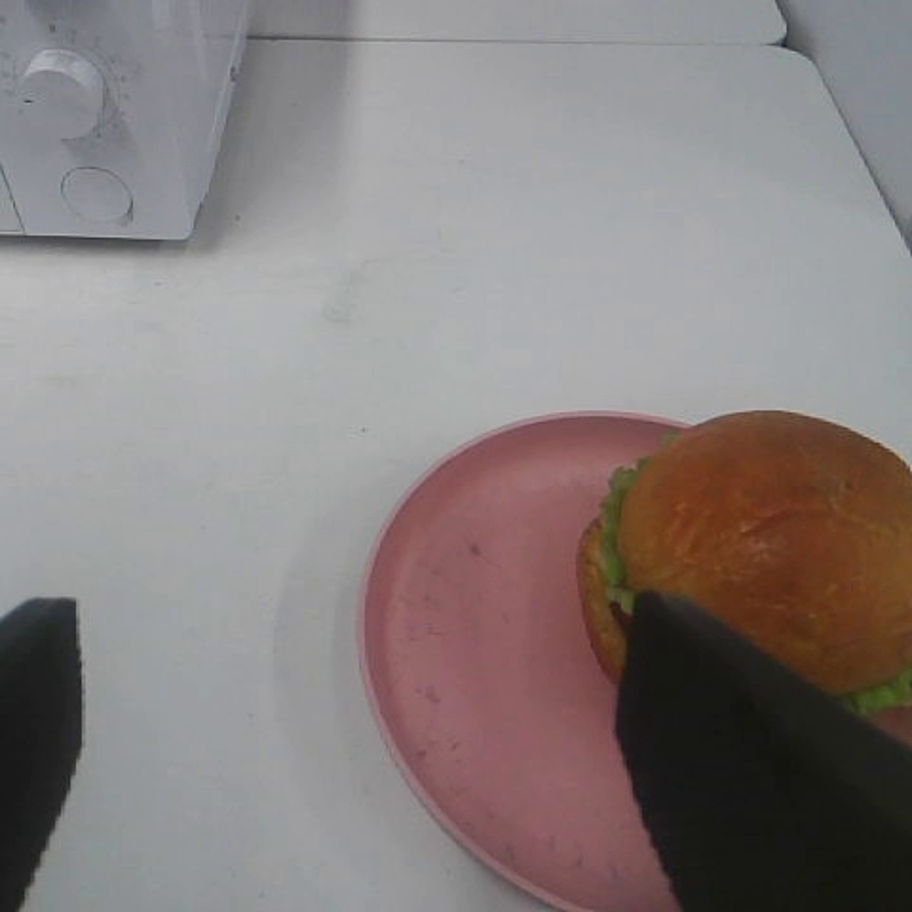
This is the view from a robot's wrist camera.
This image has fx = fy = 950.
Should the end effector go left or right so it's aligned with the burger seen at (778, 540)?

Right

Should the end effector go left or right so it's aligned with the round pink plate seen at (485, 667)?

Right

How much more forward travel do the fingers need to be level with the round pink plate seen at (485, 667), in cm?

20.8 cm

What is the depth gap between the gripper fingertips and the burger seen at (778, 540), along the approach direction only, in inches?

5.7 in

